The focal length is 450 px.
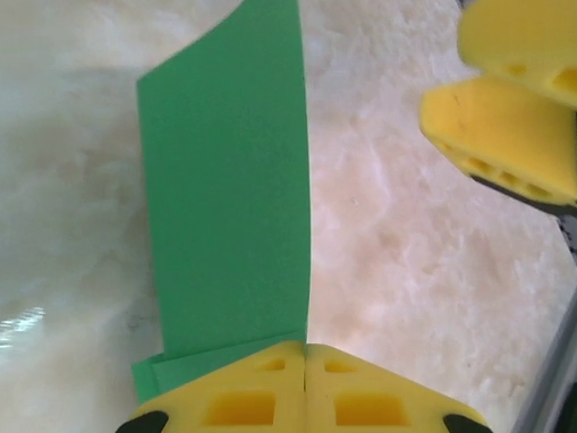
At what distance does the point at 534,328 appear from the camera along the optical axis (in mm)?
388

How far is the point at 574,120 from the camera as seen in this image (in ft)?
0.468

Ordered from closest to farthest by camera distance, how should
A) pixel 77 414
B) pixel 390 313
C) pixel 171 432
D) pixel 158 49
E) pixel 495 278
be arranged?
pixel 171 432
pixel 77 414
pixel 158 49
pixel 390 313
pixel 495 278

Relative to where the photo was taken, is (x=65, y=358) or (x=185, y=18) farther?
(x=185, y=18)

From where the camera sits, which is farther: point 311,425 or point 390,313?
point 390,313

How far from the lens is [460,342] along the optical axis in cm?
31.6

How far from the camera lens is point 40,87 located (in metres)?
0.183

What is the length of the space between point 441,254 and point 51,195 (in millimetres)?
258

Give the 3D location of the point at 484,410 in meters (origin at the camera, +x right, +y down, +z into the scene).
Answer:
(0.139, 0.138, 0.313)

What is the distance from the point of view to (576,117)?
14.3 cm

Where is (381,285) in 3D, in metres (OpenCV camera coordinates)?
(0.058, 0.043, 0.279)

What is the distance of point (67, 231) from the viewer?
17.6 centimetres

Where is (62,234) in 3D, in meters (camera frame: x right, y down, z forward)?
(-0.087, 0.007, 0.175)

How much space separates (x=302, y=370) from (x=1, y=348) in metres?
0.128

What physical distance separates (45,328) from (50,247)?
30mm

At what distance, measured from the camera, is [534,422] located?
1.141 ft

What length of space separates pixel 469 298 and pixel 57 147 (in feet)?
0.959

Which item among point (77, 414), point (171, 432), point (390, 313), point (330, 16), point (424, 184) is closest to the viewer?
point (171, 432)

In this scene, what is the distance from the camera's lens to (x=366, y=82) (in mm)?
322

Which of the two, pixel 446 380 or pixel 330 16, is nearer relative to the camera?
pixel 446 380

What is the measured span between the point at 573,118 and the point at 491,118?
0.027 meters

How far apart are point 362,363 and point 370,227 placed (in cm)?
20.9

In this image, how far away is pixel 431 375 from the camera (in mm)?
288
